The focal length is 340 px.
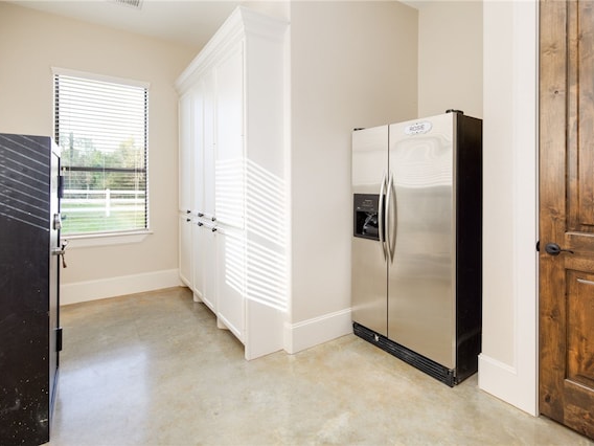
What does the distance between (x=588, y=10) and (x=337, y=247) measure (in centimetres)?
206

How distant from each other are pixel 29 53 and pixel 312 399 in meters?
4.25

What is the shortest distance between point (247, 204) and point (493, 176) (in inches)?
64.8

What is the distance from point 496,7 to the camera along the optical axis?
194 cm

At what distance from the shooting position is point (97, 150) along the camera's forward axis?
13.1 ft

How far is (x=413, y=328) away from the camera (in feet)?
7.87

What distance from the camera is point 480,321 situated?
236 cm

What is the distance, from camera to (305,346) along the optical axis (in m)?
2.71

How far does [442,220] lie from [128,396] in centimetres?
224

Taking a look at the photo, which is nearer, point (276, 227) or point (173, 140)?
point (276, 227)

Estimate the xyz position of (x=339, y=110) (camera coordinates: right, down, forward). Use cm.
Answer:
(35, -94, 285)

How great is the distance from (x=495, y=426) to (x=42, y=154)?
265cm

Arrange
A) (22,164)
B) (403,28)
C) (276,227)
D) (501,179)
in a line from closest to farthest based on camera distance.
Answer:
(22,164) < (501,179) < (276,227) < (403,28)

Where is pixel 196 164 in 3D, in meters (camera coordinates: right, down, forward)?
(-1.07, -0.62, 3.69)

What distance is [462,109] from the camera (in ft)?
10.1

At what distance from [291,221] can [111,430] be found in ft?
5.39

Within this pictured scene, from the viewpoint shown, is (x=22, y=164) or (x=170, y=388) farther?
(x=170, y=388)

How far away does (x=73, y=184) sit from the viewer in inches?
152

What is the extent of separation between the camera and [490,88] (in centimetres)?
199

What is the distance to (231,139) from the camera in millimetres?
2787

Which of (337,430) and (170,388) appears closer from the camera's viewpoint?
(337,430)

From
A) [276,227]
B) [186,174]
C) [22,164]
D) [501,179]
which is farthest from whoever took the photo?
[186,174]

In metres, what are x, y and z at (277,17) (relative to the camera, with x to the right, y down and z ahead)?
(-0.15, -1.59, 2.66)
